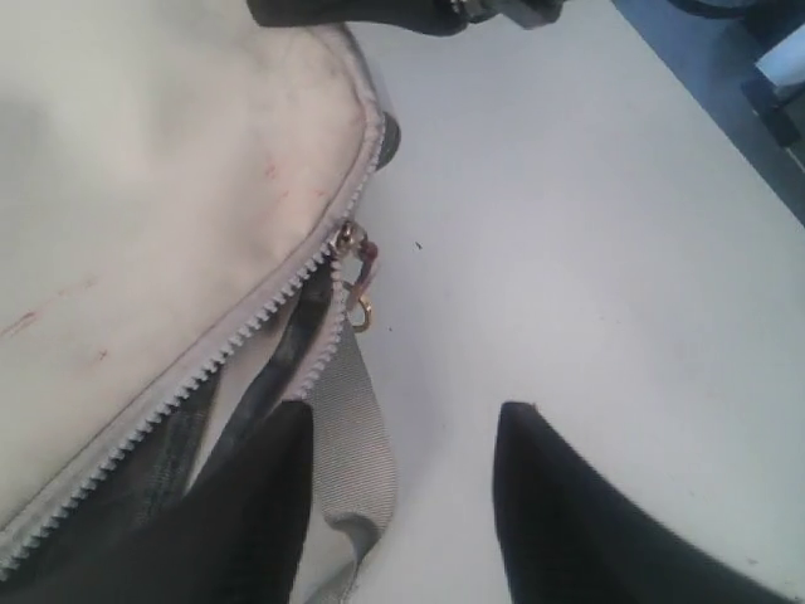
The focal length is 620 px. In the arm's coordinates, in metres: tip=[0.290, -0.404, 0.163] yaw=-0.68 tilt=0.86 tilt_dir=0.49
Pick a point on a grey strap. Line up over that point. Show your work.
Grey strap: pixel (365, 506)
Where the gripper would land: (243, 495)
Gap right in the picture ≈ 0.047 m
Gap up in the picture ≈ -0.004 m
Picture right, in the arm's axes = (cos(yaw), sin(yaw)) = (cos(-0.68), sin(-0.68)) = (0.778, -0.629)
Picture up, in the arm's axes = (-sin(yaw), cos(yaw)) = (0.629, 0.778)
Move = gap right × picture right + gap up × picture up = 0.047 × (0.778, -0.629) + (-0.004) × (0.629, 0.778) = (0.034, -0.033) m
Goal = tip + move = (0.290, -0.404) + (0.034, -0.033) = (0.324, -0.437) m
Length of the move = √(0.034² + (-0.033)²) = 0.047 m
Lined up to begin with (within 0.02 m)? 0.047 ≥ 0.02, so no
